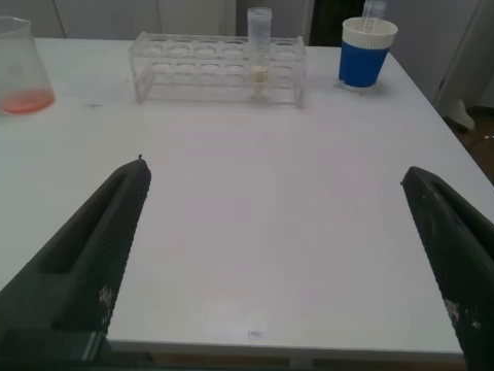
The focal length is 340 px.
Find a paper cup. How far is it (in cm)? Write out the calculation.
Location: (366, 45)
Endpoints: (341, 53), (385, 56)
Size in the image = √((385 − 341)² + (56 − 53)²) = 44 px
Actual size ≈ 6.4 cm
Distance = focal length × actual size / size in the image = 340 × 6.4 / 44 = 49.5 cm
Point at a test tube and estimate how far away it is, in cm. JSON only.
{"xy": [261, 39], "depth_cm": 44.0}
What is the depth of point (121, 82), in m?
0.524
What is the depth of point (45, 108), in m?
0.463
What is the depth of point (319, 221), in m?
0.320
